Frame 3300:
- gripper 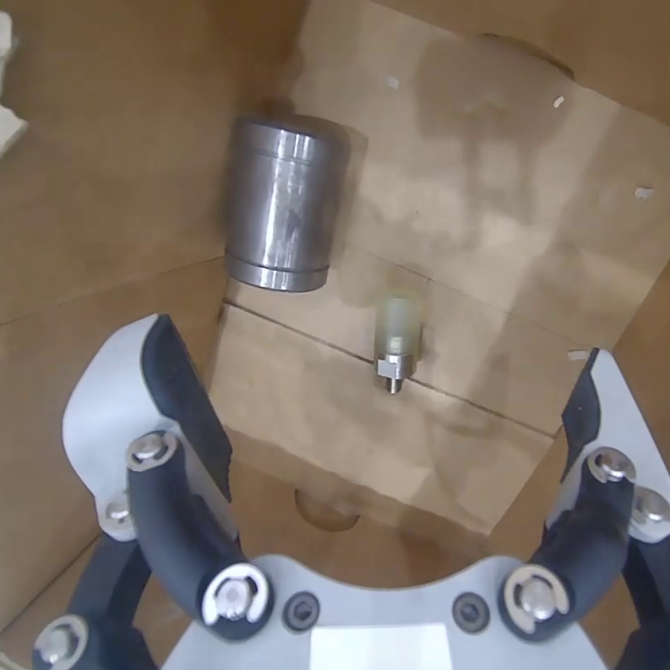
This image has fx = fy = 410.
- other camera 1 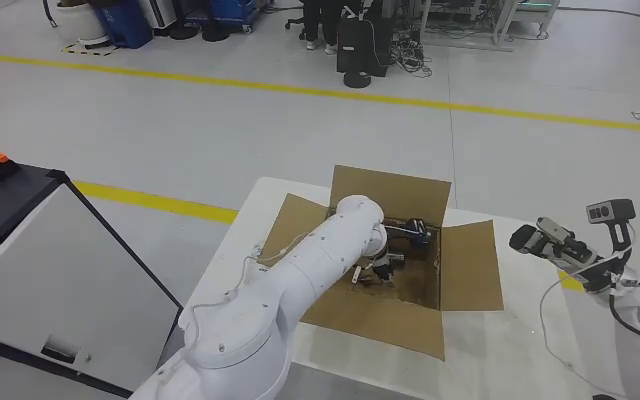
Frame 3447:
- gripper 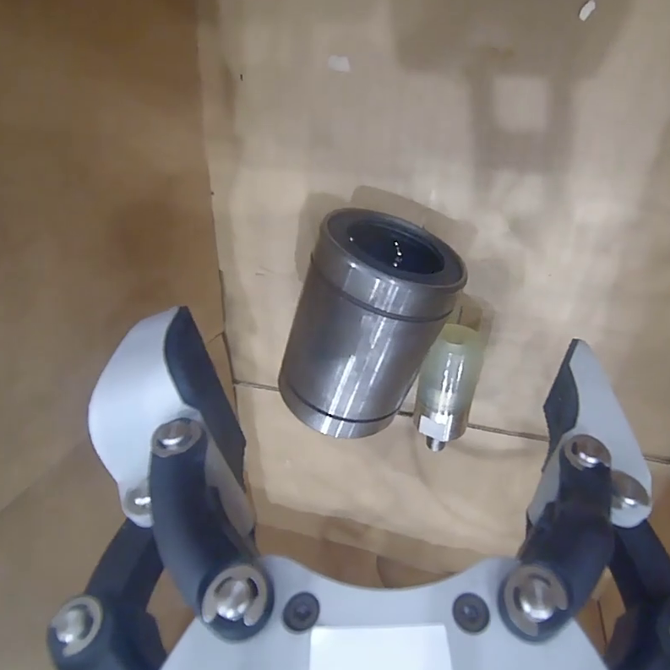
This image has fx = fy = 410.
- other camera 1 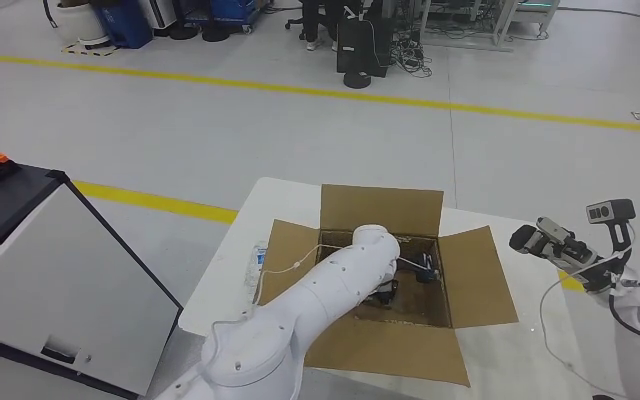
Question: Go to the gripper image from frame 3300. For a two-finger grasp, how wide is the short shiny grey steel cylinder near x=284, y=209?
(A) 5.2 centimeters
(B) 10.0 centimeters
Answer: (A)

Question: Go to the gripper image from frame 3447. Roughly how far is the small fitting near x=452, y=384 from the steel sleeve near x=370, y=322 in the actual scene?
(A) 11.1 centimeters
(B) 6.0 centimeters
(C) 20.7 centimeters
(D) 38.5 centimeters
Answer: (B)

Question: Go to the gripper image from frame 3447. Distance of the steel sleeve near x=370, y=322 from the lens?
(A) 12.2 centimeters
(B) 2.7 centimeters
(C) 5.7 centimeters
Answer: (A)

